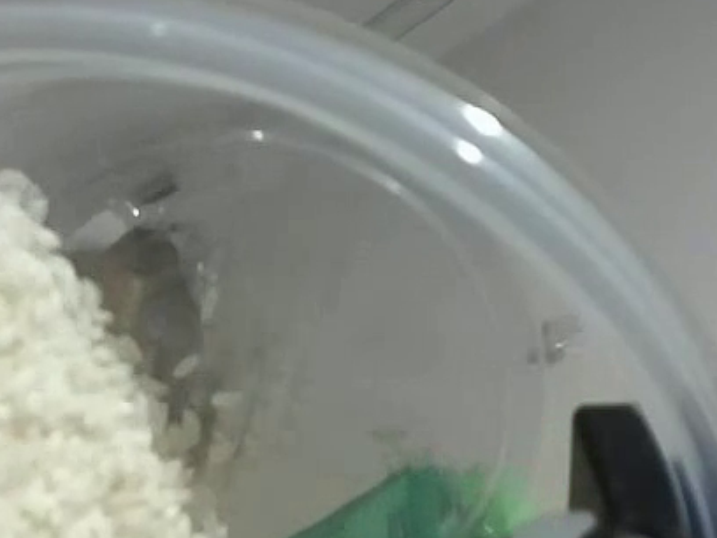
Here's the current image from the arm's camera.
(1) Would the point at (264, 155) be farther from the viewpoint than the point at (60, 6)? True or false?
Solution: true
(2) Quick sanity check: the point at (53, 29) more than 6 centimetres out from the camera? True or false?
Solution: true
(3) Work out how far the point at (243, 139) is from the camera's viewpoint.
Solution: It's about 17.5 centimetres away.
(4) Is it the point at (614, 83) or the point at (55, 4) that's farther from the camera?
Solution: The point at (614, 83) is further.
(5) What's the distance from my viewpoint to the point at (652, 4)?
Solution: The camera is 217.5 centimetres from the point at (652, 4).
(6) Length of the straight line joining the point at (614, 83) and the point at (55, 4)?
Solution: 196.4 centimetres or so.
